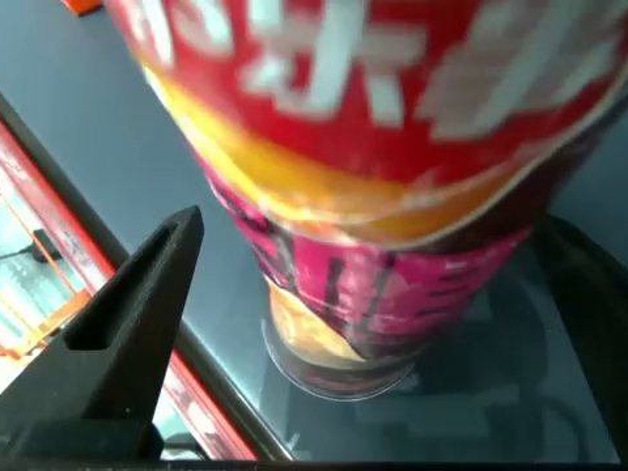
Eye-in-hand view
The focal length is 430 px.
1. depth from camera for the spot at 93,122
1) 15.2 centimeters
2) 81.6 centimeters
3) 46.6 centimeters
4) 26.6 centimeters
4) 26.6 centimeters
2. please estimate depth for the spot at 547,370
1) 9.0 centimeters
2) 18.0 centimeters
2) 18.0 centimeters
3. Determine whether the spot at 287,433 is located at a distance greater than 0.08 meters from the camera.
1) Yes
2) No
1) Yes
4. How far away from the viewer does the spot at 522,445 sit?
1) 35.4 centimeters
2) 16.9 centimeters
2) 16.9 centimeters
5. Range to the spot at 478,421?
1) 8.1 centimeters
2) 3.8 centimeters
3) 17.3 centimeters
3) 17.3 centimeters
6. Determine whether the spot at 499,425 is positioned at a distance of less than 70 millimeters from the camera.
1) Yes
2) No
2) No
